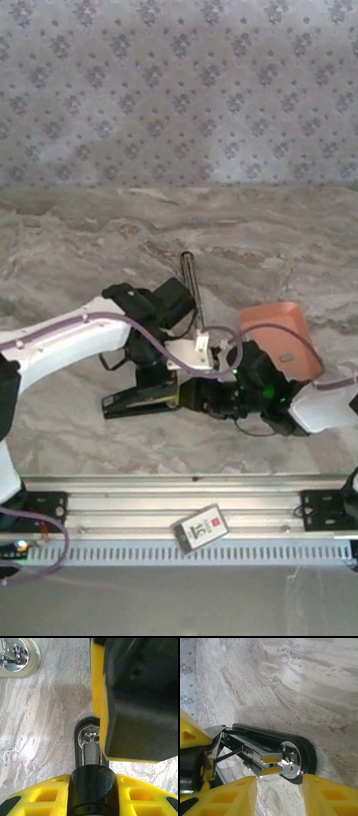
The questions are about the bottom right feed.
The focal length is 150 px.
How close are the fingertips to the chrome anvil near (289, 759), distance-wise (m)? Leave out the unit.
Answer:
0.022
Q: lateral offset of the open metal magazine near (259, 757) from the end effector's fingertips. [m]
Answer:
0.015 left
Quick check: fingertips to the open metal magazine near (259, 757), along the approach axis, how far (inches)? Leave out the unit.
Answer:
0.8
